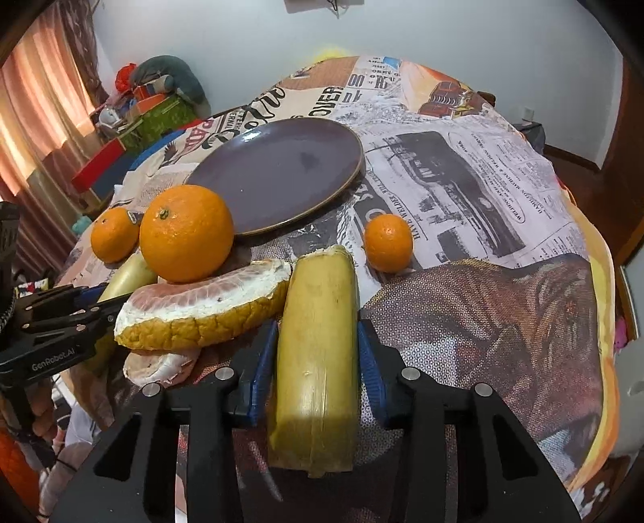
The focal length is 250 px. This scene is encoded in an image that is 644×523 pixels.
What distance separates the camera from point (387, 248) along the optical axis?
12.8 cm

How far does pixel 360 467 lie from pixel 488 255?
0.494ft

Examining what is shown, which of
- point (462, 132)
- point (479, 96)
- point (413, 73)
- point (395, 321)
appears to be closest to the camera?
point (395, 321)

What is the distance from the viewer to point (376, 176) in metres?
0.201

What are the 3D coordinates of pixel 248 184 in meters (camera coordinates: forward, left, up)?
(0.234, 0.066, 0.083)

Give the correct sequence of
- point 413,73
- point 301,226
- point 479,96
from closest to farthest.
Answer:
point 301,226 → point 479,96 → point 413,73

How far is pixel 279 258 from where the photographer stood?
0.167 metres

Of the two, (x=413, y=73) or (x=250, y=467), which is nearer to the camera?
(x=250, y=467)

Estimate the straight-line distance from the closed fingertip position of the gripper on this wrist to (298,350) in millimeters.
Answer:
35

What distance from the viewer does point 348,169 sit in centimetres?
19.8

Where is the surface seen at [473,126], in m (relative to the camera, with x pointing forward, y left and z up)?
(0.255, -0.222, 0.196)

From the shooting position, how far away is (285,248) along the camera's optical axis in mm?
171

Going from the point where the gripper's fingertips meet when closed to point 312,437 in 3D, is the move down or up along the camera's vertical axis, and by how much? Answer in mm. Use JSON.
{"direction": "down", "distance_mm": 25}

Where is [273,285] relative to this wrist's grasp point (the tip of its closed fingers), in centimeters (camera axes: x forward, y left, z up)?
(0.5, 2.4, 2.7)

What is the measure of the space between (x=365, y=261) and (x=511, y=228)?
13.7 cm

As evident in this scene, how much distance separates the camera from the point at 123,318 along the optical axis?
0.113 metres

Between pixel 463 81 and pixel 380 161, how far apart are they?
4.713ft

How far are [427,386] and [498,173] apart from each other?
0.789 ft

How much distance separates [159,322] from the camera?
0.347 feet

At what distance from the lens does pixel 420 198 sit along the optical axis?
17.4cm

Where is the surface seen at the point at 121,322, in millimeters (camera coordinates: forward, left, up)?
(112, 114, -33)

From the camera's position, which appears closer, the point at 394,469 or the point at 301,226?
the point at 394,469

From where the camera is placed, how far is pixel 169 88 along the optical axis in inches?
42.60

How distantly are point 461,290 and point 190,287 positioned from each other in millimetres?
159

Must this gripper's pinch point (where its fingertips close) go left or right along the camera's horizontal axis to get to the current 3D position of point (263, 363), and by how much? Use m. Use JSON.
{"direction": "left", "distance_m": 0.020}
